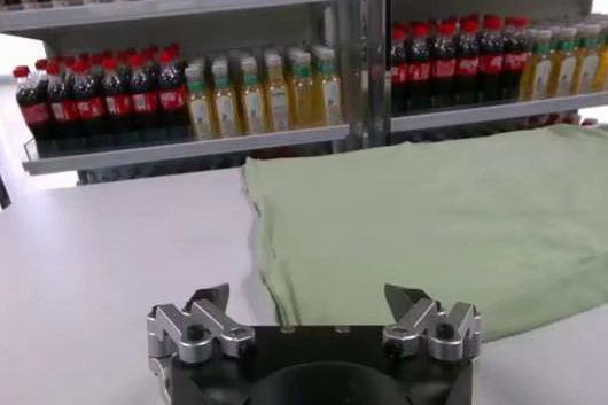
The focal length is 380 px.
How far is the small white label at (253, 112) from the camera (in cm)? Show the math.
Actual span ~ 11.0 cm
Edges: (251, 92), (257, 133)
Span in the image = sqrt((257 - 251)**2 + (133 - 92)**2) = 41 px
Distance = focal length * actual span / span in the image = 380 * 11.0 / 41 = 102.0 cm
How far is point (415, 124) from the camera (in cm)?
107.2
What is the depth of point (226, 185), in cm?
52.7
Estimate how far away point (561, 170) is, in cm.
47.3
